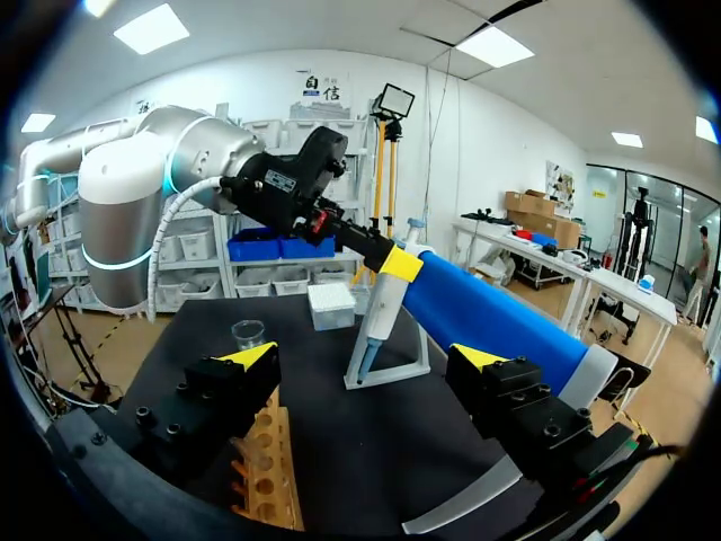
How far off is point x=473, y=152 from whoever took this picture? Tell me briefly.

Point x=473, y=152 has a depth from the camera of 250.9 cm.

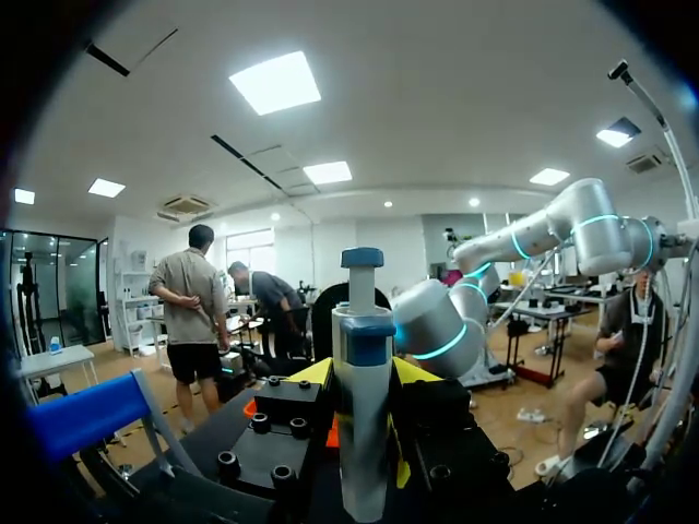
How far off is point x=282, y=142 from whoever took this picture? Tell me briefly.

Point x=282, y=142 has a depth from the camera of 214.8 cm.

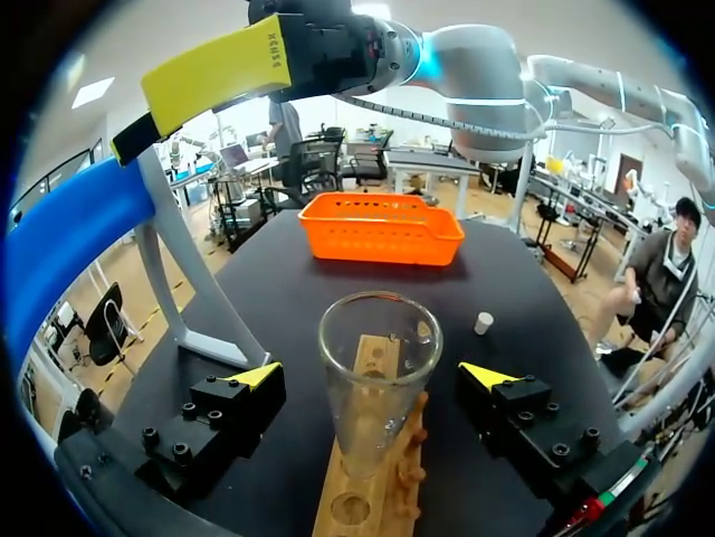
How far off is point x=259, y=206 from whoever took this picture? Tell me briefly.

Point x=259, y=206 has a depth from the camera of 234.1 cm.

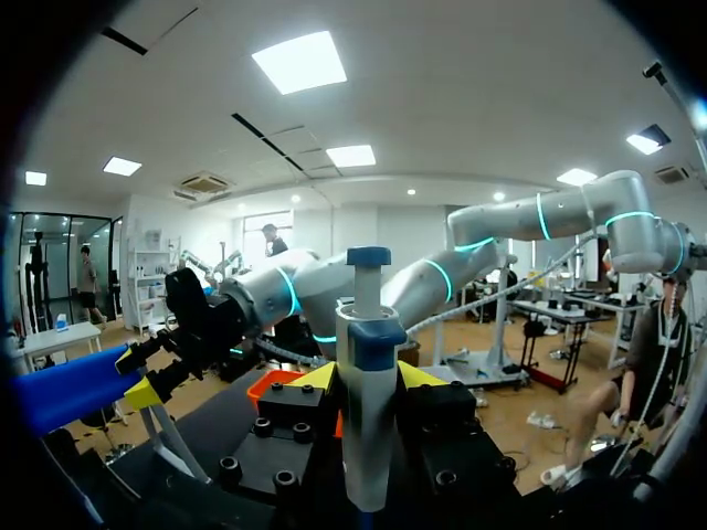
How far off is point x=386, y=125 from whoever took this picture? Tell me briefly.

Point x=386, y=125 has a depth from the camera of 220.1 cm.

